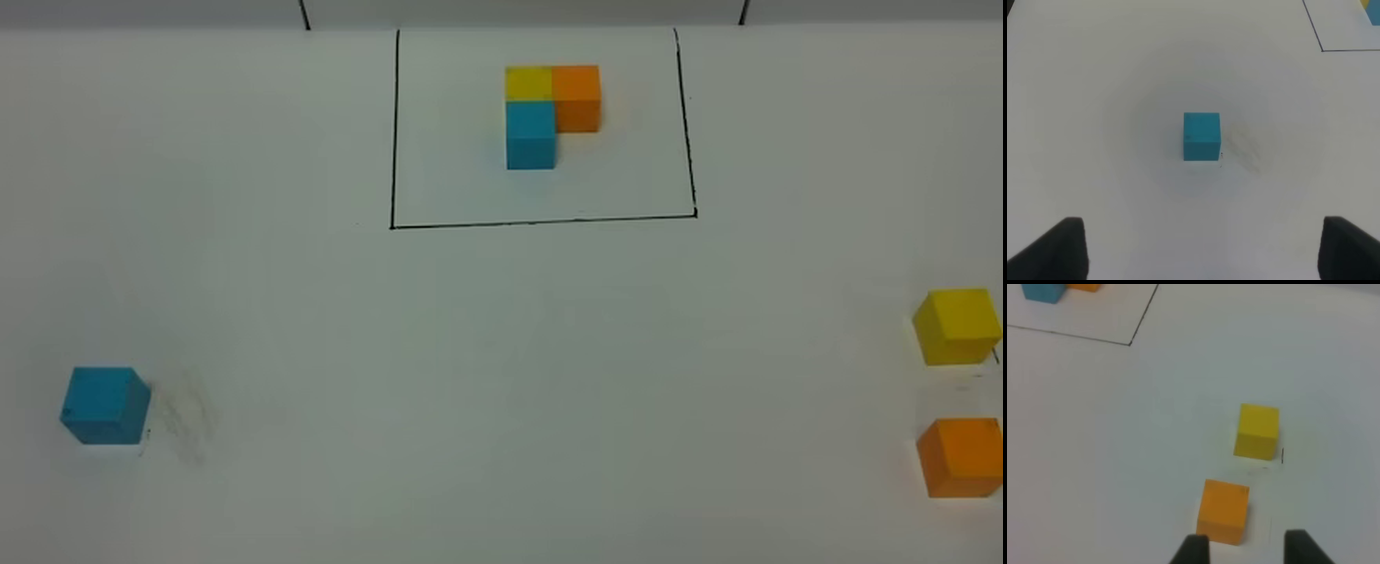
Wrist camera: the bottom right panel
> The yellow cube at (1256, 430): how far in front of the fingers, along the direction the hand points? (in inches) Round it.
11 in
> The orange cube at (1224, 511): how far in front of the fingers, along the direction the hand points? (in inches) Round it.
8 in
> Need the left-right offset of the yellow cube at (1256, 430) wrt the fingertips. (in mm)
right: 33 mm
